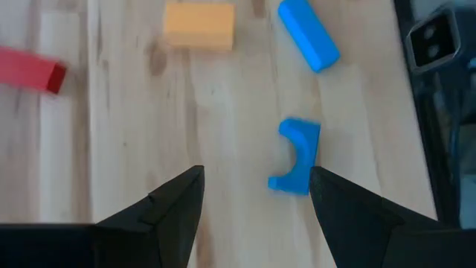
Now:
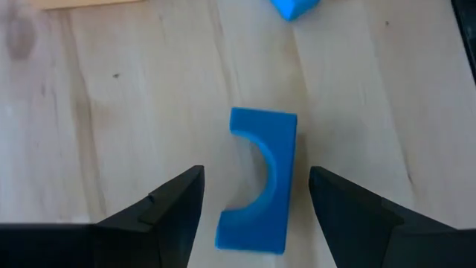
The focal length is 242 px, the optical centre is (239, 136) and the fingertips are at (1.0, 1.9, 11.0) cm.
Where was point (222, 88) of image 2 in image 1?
[275, 106]
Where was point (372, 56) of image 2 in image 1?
[361, 98]
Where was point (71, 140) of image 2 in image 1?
[182, 128]
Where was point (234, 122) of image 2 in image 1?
[283, 127]
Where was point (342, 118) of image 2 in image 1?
[342, 131]
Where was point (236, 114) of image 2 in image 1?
[286, 121]
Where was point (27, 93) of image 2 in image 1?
[158, 98]
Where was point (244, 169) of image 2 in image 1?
[284, 154]
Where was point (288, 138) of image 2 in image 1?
[314, 137]
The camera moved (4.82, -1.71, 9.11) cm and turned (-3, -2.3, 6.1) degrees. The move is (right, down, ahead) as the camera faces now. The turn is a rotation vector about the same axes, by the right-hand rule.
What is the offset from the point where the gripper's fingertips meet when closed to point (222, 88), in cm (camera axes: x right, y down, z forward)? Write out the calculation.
In image 1: (275, 106)
Lens distortion: small
With the camera's turn undone = (275, 106) rotated by (3, 2.3, -6.1) degrees = (281, 89)
Disparity in x = 281 - 222 = 59 px
Pixels from centre = 281 - 239 = 42 px
Depth = (focal length * move right - pixels from centre * move ahead) / disparity = (242 * 4.82 - 42 * 9.11) / 59 = (1166.44 - 382.62) / 59 = 783.82 / 59 = 13.3 cm
Right of the camera = (x - centre x) * depth / focal length = (222 - 239) * 13.3 / 242 = -0.9 cm
Down from the camera = (y - centre y) * depth / focal length = (88 - 136) * 13.3 / 242 = -2.6 cm
From the fingertips = (right, down, depth) - fingertips = (-0.9, -2.6, 13.3) - (1.0, 1.9, 11.0) = (-1.9, -4.5, 2.3) cm
Between the fingers? no
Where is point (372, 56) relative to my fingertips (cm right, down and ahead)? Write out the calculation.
In image 1: (361, 98)
Lens distortion: small
With the camera's turn undone = (361, 98) rotated by (3, 2.3, -6.1) degrees = (369, 70)
Disparity in y = 70 - 56 = 14 px
Pixels from centre = 70 - 136 = -66 px
Depth = (focal length * move down - pixels from centre * move ahead) / disparity = (242 * (-1.71) - (-66) * 9.11) / 14 = (-413.82 - (-601.26)) / 14 = 187.44 / 14 = 13.4 cm
Right of the camera = (x - centre x) * depth / focal length = (372 - 239) * 13.4 / 242 = 7.4 cm
Down from the camera = (y - centre y) * depth / focal length = (56 - 136) * 13.4 / 242 = -4.4 cm
From the fingertips = (right, down, depth) - fingertips = (7.4, -4.4, 13.4) - (1.0, 1.9, 11.0) = (6.4, -6.3, 2.4) cm
Between the fingers? no
